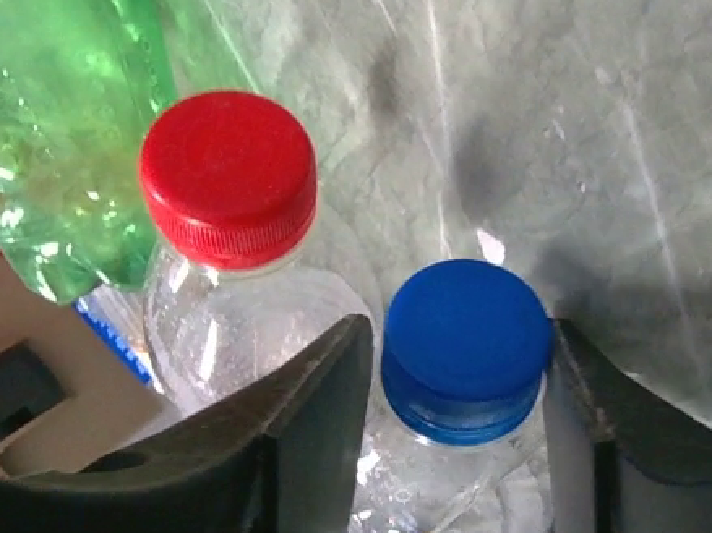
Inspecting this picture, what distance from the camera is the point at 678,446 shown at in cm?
7.3

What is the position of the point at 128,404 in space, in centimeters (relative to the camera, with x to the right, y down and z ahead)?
(-16.7, 10.4, 57.6)

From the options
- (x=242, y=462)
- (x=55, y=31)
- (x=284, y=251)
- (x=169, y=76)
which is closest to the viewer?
(x=242, y=462)

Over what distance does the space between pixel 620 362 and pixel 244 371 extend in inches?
3.85

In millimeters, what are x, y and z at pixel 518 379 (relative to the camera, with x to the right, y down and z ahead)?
(28, 20, 120)

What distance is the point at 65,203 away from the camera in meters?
0.200

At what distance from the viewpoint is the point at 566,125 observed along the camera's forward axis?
0.108 metres

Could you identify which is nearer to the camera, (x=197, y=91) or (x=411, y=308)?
(x=411, y=308)

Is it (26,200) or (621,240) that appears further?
(26,200)

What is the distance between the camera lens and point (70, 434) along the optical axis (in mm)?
557

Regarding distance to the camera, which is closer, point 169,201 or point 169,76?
point 169,201

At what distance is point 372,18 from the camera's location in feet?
0.439

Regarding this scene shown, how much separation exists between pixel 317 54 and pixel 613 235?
3.21 inches

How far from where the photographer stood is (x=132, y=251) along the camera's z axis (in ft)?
0.680

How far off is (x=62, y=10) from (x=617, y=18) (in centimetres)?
14.6

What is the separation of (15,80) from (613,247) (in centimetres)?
15.2

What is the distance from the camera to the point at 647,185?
0.332ft

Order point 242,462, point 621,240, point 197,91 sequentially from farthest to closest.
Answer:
point 197,91 → point 621,240 → point 242,462

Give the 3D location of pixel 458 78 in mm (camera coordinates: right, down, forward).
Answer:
(18, -34, 124)

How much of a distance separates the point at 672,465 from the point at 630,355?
0.232 feet

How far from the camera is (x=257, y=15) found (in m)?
0.172

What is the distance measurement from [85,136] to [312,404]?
0.126 m

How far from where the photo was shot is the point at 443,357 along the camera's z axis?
12.3cm
